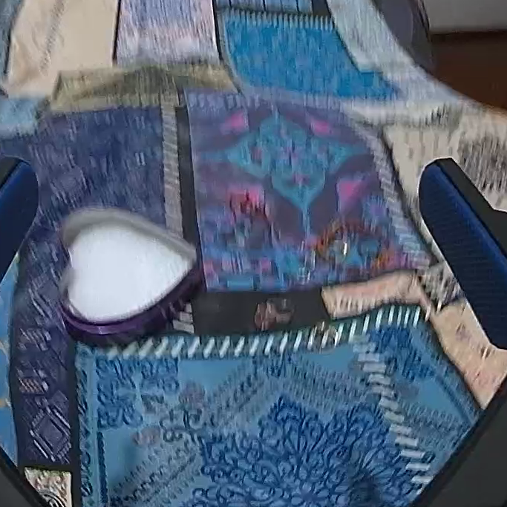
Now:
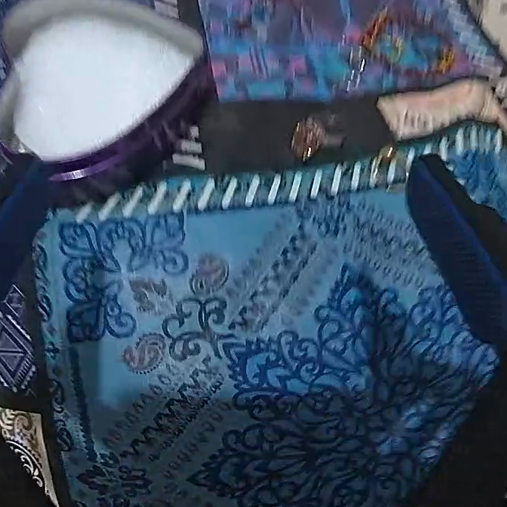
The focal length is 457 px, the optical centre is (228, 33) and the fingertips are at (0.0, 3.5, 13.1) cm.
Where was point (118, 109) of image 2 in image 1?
[138, 293]
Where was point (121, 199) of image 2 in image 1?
[137, 345]
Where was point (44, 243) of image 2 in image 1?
[84, 367]
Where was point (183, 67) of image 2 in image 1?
[183, 268]
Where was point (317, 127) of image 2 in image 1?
[272, 309]
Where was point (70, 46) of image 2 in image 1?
[106, 246]
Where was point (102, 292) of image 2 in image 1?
[122, 399]
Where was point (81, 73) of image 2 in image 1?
[113, 265]
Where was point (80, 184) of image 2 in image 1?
[111, 336]
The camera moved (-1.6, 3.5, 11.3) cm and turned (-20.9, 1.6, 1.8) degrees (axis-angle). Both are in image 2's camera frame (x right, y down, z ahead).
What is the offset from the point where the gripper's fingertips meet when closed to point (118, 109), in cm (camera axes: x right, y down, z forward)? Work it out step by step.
In image 1: (138, 293)
Lens distortion: too large to triangulate
Depth by eye: about 18.3 cm
Right of the camera: about -4.6 cm
Down from the camera: about 3.2 cm
From the fingertips = (right, down, depth) - fingertips = (-4.6, 3.2, 18.3) - (0.0, 3.5, 13.1) = (-4.6, -0.3, 5.2) cm
If I closed now, would that point be between the fingertips? no
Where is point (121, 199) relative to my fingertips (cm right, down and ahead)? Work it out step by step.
In image 1: (137, 345)
Lens distortion: too large to triangulate
Depth by eye: about 17.5 cm
Right of the camera: about -4.4 cm
Down from the camera: about 6.8 cm
From the fingertips = (right, down, depth) - fingertips = (-4.4, 6.8, 17.5) - (0.0, 3.5, 13.1) = (-4.4, 3.3, 4.4) cm
If I closed now, would that point be between the fingertips? no
